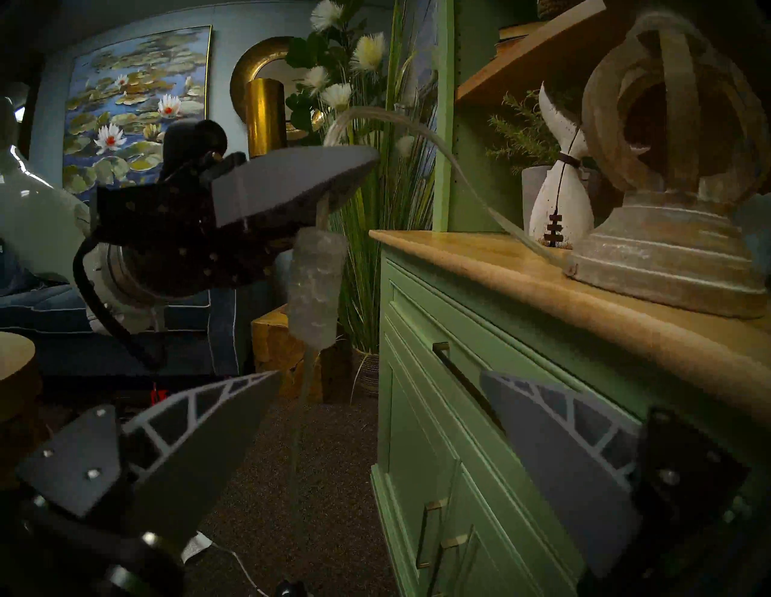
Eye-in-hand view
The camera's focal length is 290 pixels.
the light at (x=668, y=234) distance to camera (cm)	12.6
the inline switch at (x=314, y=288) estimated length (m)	0.060
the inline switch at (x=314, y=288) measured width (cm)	2.8
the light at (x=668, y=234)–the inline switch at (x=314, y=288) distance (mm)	185
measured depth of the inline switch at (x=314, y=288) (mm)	143
